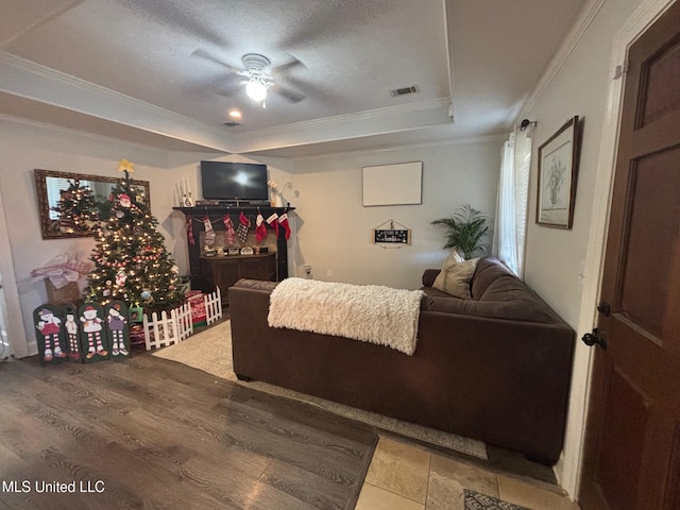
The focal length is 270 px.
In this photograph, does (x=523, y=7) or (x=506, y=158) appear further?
(x=506, y=158)

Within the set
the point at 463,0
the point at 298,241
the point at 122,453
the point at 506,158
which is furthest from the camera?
the point at 298,241

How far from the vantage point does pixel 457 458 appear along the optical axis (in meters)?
1.58

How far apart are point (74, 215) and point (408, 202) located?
4.27m

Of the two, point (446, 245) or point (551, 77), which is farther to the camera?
point (446, 245)

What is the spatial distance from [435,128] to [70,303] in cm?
457

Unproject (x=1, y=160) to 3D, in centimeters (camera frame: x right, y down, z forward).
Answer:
(-330, -92, 263)

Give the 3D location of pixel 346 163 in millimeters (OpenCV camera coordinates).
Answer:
(115, -1535, 4492)

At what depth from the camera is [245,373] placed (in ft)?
7.40

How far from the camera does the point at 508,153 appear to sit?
2.98 meters

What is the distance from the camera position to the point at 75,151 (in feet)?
10.3

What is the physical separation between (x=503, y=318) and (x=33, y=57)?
13.0 feet

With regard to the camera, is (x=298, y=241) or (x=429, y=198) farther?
(x=298, y=241)

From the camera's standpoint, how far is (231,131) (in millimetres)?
4184

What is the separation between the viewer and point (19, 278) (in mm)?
2785

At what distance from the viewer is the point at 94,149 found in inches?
129

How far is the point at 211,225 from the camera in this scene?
4402 mm

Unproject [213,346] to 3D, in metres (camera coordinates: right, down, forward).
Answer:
(-1.38, 1.00, 2.93)

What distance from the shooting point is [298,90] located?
9.37 feet

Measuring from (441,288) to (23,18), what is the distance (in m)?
3.83

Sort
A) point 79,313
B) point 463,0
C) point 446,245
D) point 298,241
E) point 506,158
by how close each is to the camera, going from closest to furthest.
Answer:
point 463,0 < point 79,313 < point 506,158 < point 446,245 < point 298,241

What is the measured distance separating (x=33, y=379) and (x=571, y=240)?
419 centimetres

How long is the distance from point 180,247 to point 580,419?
195 inches
